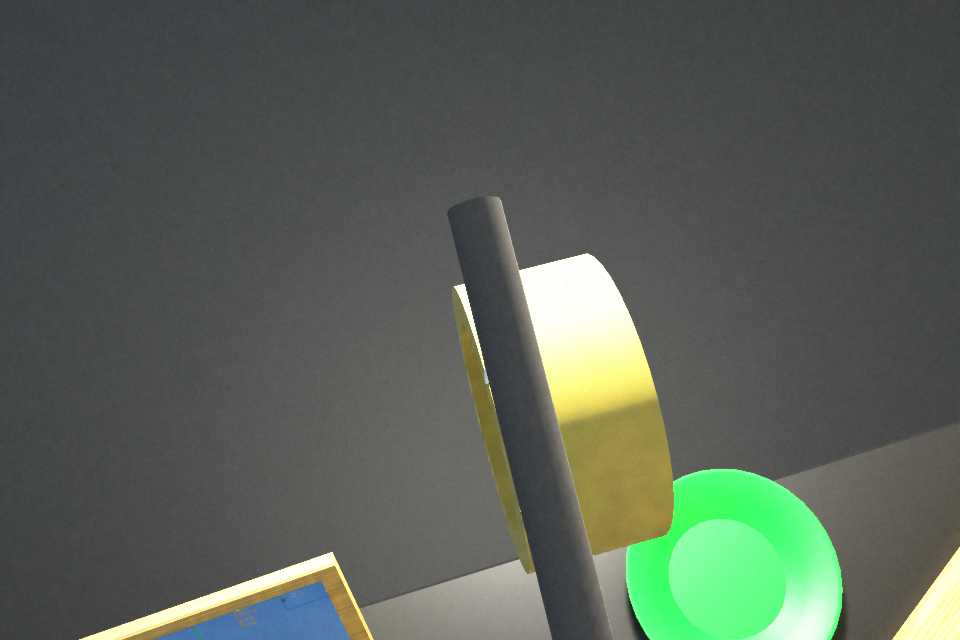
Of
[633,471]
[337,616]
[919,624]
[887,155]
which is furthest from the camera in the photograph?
[887,155]

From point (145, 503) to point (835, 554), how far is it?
0.972 metres

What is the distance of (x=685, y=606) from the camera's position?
60.2 cm

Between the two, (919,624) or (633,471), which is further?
(919,624)

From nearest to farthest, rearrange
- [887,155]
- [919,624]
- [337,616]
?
[337,616], [919,624], [887,155]

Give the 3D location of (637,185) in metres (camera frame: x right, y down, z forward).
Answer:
(0.257, -0.220, 1.444)

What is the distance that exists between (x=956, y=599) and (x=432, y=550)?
2.444 feet

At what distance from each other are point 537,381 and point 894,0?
1697 mm

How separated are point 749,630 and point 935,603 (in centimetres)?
12.5

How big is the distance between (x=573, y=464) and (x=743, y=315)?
1149 millimetres

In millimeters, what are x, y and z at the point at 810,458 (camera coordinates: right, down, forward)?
(471, 197, 1259)

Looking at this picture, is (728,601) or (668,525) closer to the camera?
(668,525)

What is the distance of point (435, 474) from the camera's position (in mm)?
1259

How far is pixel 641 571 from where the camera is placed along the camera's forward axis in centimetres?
60.0

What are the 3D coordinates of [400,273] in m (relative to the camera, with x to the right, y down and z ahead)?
(-0.125, -0.073, 1.387)

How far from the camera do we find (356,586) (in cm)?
119.9

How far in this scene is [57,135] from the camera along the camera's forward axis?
1503mm

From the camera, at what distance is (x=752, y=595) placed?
1.981 feet

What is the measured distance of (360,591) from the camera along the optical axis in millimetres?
1196

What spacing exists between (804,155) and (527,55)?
0.501 meters

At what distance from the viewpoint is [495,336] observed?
0.580 ft

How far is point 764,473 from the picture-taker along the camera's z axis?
4.105ft

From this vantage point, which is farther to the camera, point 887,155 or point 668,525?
point 887,155
